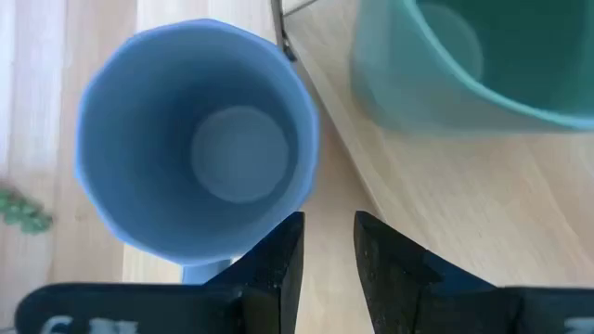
Which way should I push the lavender mug seen at (200, 139) to get it closer to the teal mug seen at (473, 56): right or left, from the camera's view? Answer in JSON. -> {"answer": "right"}
If the teal mug seen at (473, 56) tows the lavender mug seen at (200, 139) behind it, which way is the pair heading in the image, right or left? Answer in JSON. -> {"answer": "right"}
